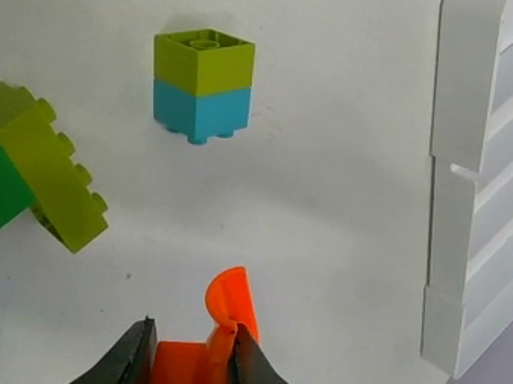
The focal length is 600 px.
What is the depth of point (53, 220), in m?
0.232
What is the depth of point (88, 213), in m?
0.241
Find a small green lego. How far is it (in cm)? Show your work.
Position in the image: (204, 62)
Opposite edges: (155, 62), (254, 62)
Size in the image = 254 − 155 = 99 px
Actual size ≈ 4.3 cm
Distance = focal length × actual size / size in the image = 600 × 4.3 / 99 = 26.1 cm
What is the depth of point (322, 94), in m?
0.348
